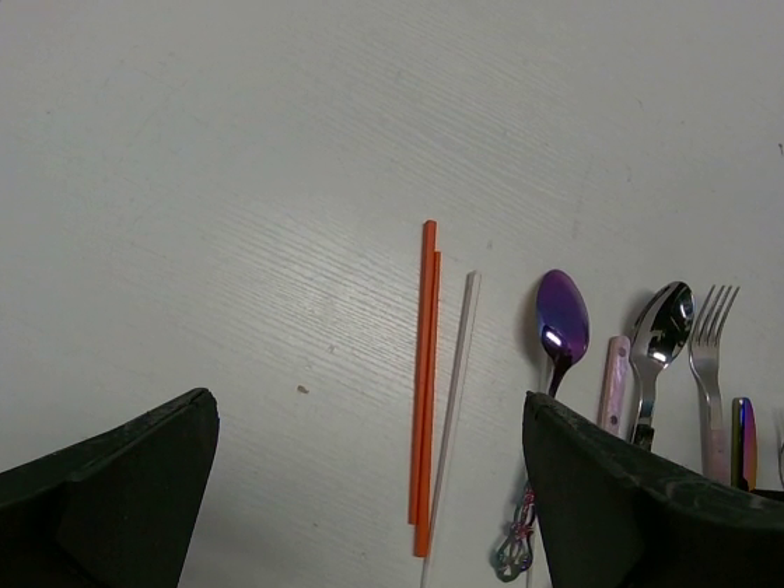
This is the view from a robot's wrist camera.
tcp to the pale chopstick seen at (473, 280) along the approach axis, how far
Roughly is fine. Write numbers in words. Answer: One hundred seventy-two millimetres.
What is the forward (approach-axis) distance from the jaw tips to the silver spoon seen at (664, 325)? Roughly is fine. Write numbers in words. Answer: One hundred fifty-four millimetres.
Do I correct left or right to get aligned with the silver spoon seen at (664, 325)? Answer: Right.
